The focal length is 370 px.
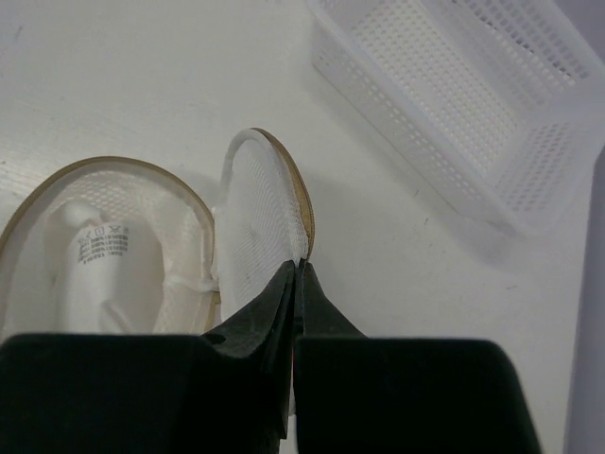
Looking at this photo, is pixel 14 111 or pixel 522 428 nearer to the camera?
pixel 522 428

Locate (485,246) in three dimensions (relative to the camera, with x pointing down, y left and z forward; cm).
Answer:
(2.7, -22.4, 47.3)

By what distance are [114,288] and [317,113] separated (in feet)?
0.950

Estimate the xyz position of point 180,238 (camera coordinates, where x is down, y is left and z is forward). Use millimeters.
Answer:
(10, 91, 261)

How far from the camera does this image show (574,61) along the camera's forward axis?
44.9 cm

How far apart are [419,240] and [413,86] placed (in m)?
0.197

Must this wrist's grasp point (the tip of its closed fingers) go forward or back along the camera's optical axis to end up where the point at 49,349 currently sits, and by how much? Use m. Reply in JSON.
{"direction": "back", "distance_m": 0.116}

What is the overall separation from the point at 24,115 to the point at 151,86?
0.369 feet

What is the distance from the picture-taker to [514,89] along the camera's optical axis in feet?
1.661

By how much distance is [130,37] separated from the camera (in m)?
0.368

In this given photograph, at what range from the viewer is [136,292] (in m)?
0.231

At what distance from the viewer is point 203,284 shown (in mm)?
262

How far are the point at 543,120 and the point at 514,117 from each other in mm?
35

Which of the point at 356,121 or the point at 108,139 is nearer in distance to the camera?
the point at 108,139

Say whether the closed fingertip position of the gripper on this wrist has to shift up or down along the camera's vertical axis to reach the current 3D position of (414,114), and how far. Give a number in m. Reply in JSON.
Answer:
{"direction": "up", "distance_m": 0.120}

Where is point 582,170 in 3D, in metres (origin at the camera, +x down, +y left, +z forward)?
(-0.059, -0.298, 0.402)

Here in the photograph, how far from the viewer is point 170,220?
0.258 m

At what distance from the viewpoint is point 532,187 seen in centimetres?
42.6

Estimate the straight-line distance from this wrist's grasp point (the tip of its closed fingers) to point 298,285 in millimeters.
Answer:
33

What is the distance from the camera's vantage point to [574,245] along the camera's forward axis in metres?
0.525

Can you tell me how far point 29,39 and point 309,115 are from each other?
0.273 meters

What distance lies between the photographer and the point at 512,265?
483 mm

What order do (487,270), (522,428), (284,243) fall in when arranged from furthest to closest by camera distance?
(487,270), (284,243), (522,428)

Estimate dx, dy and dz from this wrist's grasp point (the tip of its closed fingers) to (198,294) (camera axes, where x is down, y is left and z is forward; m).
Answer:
(0.031, 0.073, 0.113)

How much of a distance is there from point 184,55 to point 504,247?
0.446m

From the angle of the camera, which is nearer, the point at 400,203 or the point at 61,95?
the point at 61,95

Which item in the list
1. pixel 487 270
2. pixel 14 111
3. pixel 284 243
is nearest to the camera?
pixel 284 243
